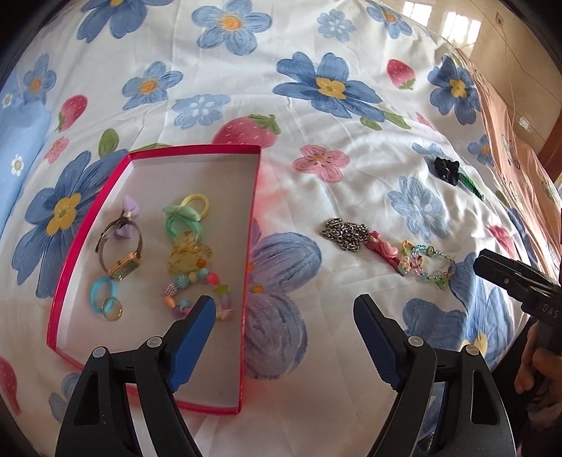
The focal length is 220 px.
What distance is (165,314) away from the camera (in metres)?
0.163

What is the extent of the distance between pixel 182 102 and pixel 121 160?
17.9 cm

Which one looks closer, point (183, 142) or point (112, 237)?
point (112, 237)

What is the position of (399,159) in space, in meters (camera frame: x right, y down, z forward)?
(0.201, -0.143, 0.321)

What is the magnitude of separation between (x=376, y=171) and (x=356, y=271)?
0.175 metres

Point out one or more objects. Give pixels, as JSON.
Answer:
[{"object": "red box", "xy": [246, 225]}, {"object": "chain", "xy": [346, 233]}]

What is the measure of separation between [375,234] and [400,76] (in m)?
0.603

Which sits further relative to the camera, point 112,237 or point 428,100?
point 428,100

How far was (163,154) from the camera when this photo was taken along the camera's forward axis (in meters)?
0.260

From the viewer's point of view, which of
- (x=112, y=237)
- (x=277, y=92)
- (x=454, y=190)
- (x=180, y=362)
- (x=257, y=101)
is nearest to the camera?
(x=180, y=362)

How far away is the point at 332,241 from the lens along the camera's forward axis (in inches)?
8.72

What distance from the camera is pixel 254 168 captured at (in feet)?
0.887

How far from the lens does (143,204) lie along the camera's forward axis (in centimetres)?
22.9

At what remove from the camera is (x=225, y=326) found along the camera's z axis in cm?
16.3

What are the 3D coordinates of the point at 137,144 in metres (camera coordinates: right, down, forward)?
(-0.257, -0.168, 0.284)

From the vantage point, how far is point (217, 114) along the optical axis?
13.50 inches

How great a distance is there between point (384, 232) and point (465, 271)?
118 mm

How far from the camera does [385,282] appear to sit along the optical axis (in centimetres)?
19.2
